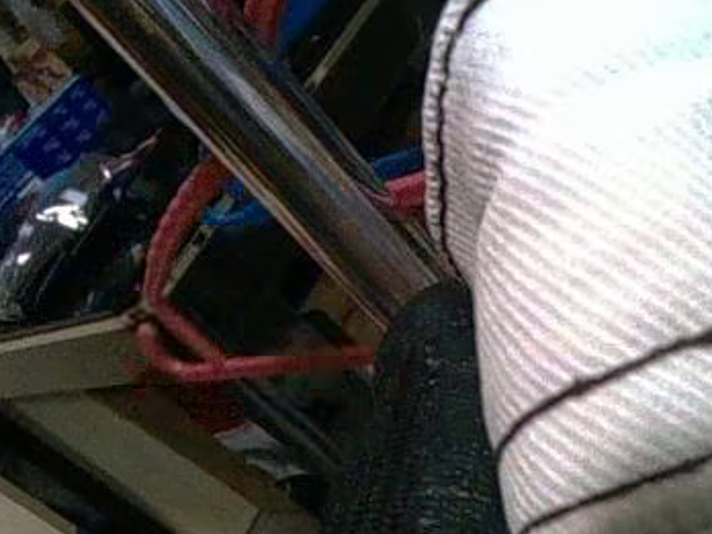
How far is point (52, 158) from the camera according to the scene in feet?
3.132

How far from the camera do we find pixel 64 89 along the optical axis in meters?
0.985

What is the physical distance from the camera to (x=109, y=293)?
0.629 meters

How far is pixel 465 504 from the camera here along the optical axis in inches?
2.56

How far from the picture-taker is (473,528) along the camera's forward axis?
0.066 metres
